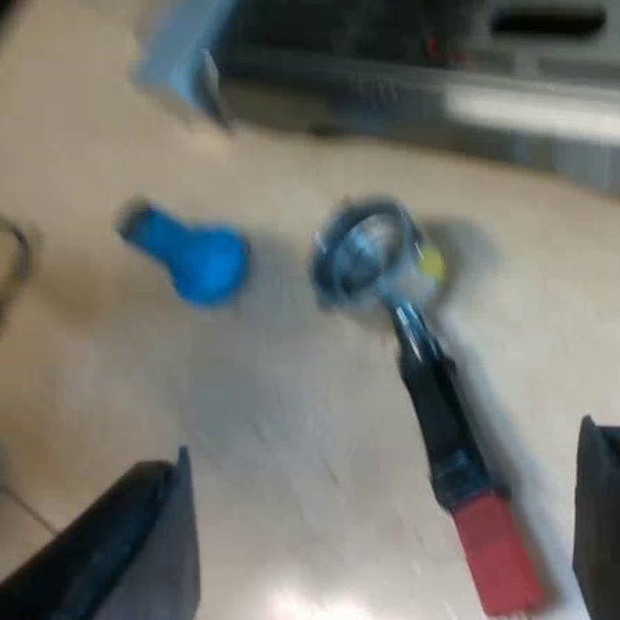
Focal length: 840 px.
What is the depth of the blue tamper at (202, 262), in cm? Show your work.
True size ≈ 6.9 cm
Edge pixels: (124, 239), (247, 276)
Size in pixels = √((247 − 124)² + (276 − 239)²) = 128 px
Depth = focal length × true size ÷ size in pixels = 840 × 6.9 ÷ 128 = 45.3 cm
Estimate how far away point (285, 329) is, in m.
0.448
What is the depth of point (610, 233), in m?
0.375
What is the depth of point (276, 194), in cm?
48.7
